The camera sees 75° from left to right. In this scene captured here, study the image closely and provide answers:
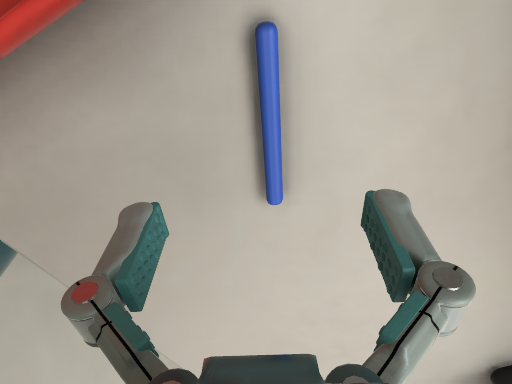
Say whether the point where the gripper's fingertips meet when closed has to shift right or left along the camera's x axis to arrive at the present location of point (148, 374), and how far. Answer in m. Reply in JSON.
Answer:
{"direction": "left", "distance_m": 0.026}

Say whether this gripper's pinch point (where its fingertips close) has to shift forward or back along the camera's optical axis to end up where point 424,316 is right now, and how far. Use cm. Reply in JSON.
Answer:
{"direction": "back", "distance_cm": 4.4}

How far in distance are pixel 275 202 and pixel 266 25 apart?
0.10m

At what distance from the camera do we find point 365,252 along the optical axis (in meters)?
0.24

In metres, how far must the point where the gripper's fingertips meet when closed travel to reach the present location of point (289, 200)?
0.09

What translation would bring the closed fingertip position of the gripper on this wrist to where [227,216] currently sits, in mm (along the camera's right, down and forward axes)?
(-21, 9, 98)

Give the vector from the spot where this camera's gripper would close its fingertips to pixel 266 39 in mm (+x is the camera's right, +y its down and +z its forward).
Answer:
(2, -71, 21)

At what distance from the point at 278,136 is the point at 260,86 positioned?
0.090ft

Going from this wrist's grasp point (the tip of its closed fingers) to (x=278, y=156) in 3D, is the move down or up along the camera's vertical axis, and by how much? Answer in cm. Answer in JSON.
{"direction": "up", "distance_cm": 2.6}

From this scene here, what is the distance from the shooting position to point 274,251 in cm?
23.8

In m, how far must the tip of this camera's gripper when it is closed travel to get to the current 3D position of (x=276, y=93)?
0.07

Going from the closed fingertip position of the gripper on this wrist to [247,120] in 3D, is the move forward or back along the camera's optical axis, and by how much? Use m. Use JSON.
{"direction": "forward", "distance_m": 0.056}

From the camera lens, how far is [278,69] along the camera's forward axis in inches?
5.98

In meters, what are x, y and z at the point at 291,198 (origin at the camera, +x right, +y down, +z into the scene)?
(0.022, 0.004, 0.208)

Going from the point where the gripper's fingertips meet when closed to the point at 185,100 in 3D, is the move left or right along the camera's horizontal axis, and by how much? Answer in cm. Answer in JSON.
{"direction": "left", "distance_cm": 3.8}

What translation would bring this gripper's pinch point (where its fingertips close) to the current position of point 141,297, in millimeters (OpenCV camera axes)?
(-36, 24, -22)

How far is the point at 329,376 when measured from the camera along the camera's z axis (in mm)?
67

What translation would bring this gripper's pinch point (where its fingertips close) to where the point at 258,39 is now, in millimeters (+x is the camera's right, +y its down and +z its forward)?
(-1, -72, 22)

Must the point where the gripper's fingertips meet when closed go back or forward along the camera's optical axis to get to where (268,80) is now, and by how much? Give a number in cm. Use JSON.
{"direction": "forward", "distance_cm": 3.2}
